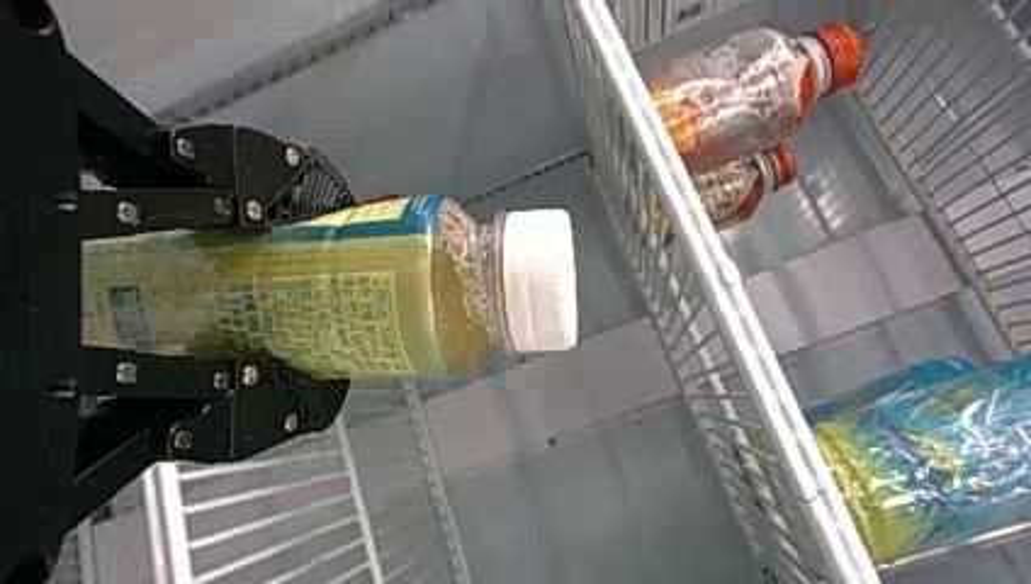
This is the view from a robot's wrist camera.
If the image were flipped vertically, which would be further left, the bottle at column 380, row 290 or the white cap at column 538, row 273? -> the bottle
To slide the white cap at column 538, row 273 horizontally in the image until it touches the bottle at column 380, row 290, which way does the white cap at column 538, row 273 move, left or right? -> left
